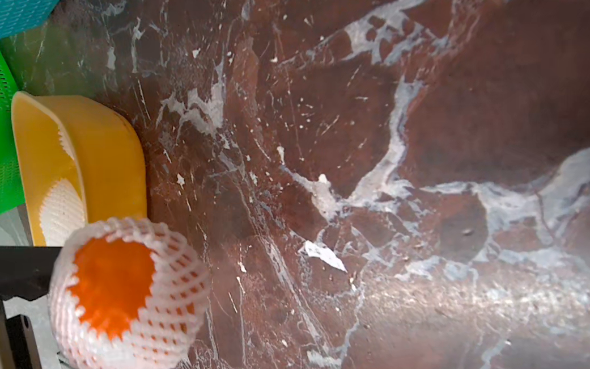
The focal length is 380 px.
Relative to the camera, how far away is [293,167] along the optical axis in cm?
22.3

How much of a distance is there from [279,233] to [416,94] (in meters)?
0.11

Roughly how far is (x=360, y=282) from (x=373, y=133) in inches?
2.98

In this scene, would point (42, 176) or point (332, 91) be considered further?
point (42, 176)

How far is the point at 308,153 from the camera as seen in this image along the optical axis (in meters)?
0.21

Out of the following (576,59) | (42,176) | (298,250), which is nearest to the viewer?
(576,59)

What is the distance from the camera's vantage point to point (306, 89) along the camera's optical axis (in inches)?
8.05

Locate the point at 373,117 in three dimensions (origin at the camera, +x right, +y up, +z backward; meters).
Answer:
(0.034, 0.029, -0.188)

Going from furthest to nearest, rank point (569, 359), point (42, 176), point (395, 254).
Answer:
point (42, 176)
point (395, 254)
point (569, 359)

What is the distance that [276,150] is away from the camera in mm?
228

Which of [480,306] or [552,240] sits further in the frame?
[480,306]

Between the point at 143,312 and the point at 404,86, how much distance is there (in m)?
0.15

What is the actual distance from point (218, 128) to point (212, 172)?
0.105 feet

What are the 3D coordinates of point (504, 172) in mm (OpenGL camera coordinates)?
(77, 4, -164)

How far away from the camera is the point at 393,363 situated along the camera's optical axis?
21.6 cm

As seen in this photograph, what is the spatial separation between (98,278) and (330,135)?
0.441 feet

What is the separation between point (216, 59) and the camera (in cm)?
23.8

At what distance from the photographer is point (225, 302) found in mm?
298

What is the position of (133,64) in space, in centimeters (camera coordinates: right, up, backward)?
(-13.4, 9.3, -29.7)

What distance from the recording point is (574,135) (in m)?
0.15

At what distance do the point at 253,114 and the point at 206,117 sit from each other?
45 mm

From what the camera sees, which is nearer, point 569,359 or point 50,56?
point 569,359

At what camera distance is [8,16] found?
303 millimetres
